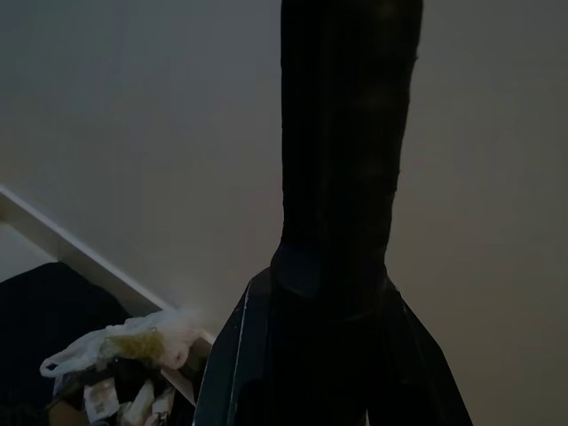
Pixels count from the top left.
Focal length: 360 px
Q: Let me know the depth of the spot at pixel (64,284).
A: 33.0 in.
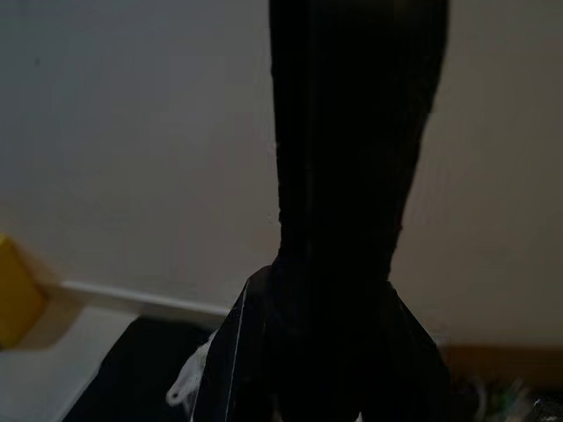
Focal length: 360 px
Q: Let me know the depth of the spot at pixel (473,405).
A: 25.2 in.
